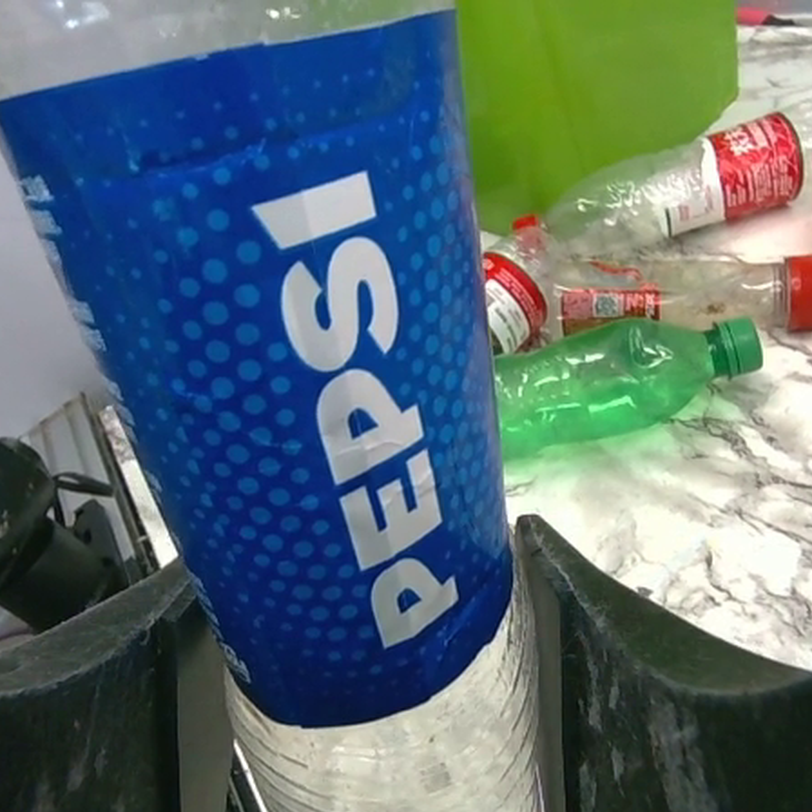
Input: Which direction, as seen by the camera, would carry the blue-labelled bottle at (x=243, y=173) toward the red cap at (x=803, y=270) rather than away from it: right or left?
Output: right
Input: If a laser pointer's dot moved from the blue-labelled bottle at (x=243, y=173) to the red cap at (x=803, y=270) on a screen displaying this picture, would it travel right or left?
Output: right
